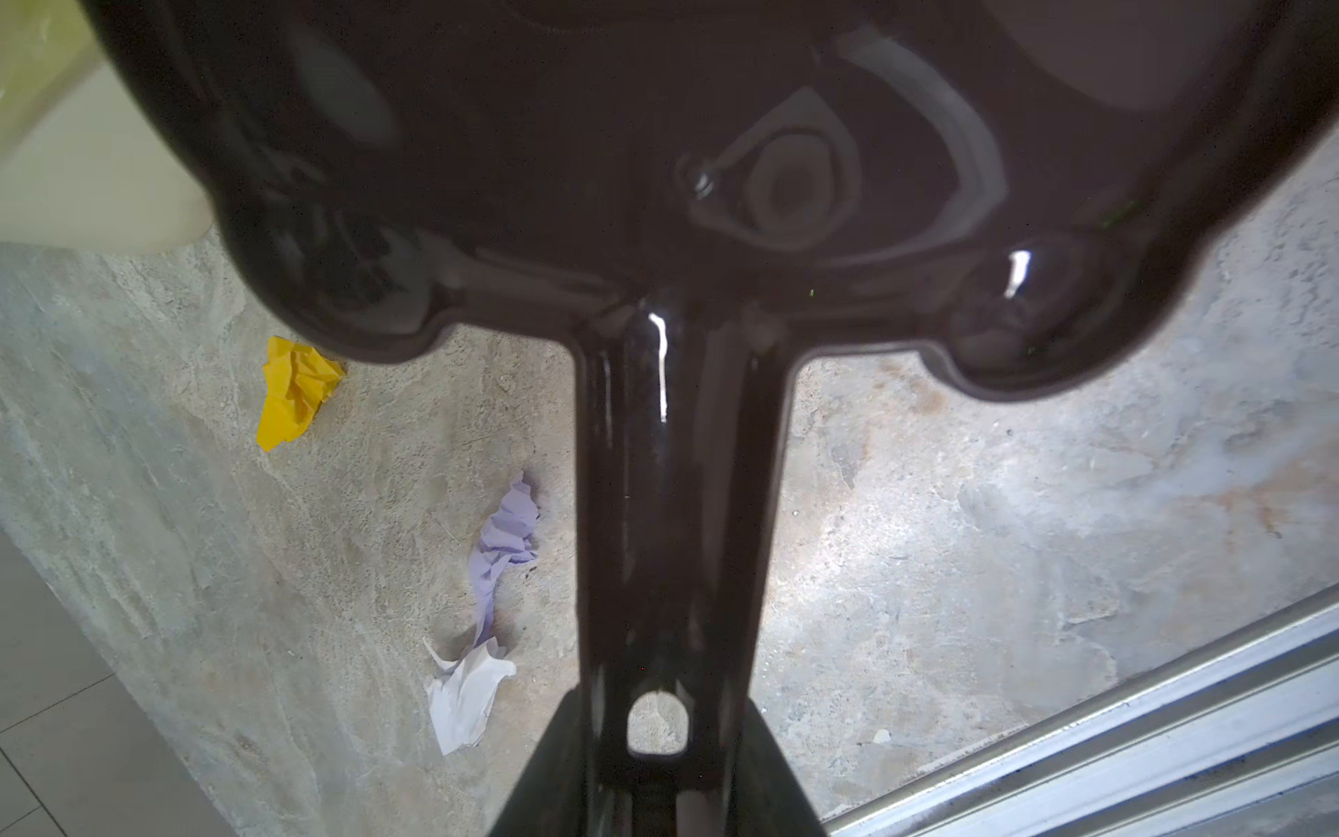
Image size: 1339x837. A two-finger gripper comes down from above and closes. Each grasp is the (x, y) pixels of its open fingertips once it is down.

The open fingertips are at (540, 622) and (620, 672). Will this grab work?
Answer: No

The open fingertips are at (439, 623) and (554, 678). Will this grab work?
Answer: Yes

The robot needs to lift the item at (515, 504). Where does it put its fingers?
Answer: [[464, 611], [540, 656]]

